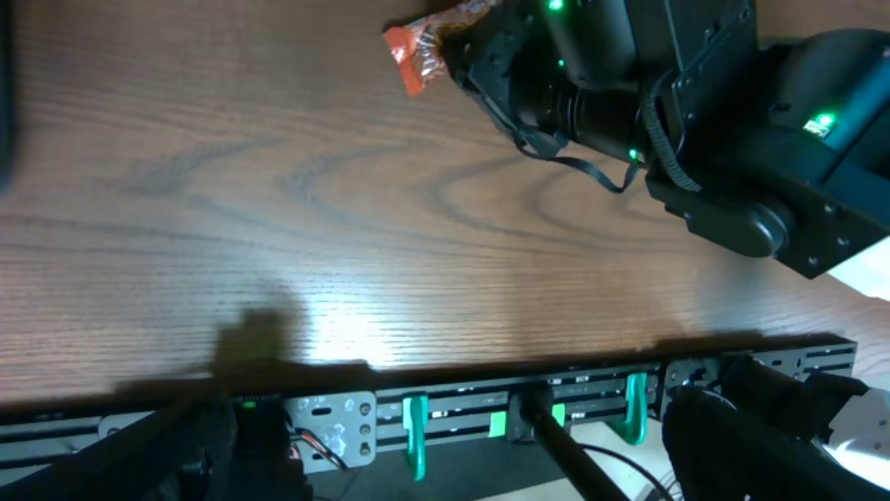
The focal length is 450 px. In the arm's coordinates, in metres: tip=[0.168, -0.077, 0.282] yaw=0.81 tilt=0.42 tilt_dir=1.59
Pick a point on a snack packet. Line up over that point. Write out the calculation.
Snack packet: at (412, 39)
Where the gripper would land: (337, 236)
Gap right in the image ≈ 0.060 m
Gap up in the image ≈ 0.156 m
Image right, in the arm's axes = (cos(yaw), sin(yaw)) = (cos(0.81), sin(0.81)) = (0.689, 0.724)
Image up, in the arm's axes = (-sin(yaw), cos(yaw)) = (-0.724, 0.689)
Move = gap right * image right + gap up * image up = 0.060 * (0.689, 0.724) + 0.156 * (-0.724, 0.689) = (-0.072, 0.151) m
Target = tip + move = (0.168, -0.077) + (-0.072, 0.151) = (0.096, 0.074) m
Length of the move = sqrt((-0.072)^2 + 0.151^2) = 0.167 m
Lined up before the move (within 0.02 m)? 0.167 >= 0.02, so no
